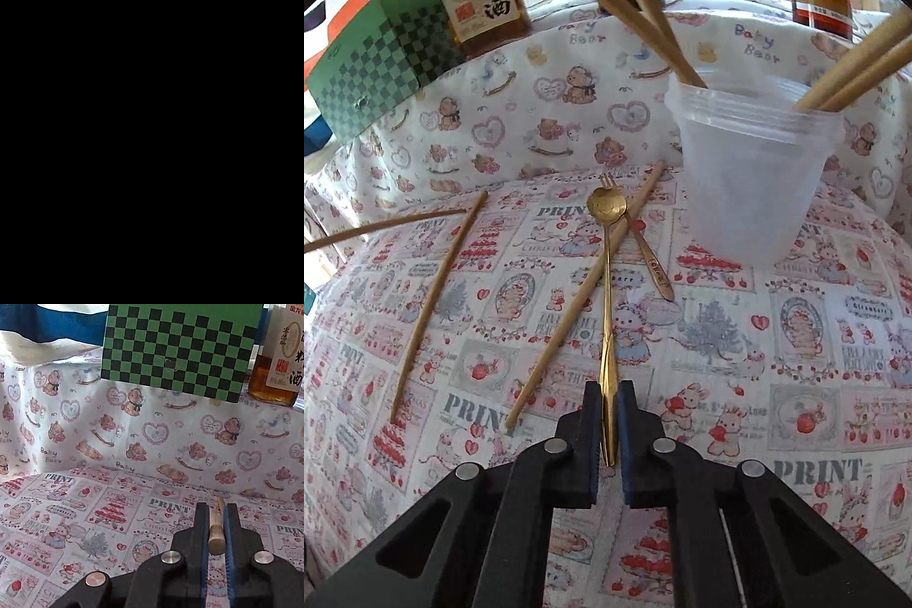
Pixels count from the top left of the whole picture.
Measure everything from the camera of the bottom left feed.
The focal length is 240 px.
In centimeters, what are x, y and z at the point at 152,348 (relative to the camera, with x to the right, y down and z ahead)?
(-0.3, -12.1, 25.8)

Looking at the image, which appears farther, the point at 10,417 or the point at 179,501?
the point at 10,417

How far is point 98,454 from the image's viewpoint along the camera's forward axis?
36.8cm

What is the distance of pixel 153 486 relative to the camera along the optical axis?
35.3cm

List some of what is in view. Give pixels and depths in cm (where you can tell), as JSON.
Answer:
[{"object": "green checkered box", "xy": [180, 340], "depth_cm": 24.6}, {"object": "wooden chopstick", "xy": [216, 534]}]

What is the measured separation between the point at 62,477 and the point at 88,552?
152mm

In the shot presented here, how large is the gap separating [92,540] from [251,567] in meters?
0.219

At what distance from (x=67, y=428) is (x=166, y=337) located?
7.66 inches

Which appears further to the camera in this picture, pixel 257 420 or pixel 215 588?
pixel 257 420

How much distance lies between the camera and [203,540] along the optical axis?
85 mm

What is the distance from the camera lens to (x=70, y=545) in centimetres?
24.3

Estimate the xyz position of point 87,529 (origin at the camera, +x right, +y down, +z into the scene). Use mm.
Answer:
(-78, 83, 268)

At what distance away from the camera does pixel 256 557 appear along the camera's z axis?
2.70 inches

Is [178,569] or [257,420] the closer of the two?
[178,569]

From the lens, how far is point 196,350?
24.8 centimetres

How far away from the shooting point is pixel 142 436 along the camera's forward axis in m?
0.334

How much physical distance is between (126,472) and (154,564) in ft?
1.000

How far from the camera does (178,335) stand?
0.800 ft
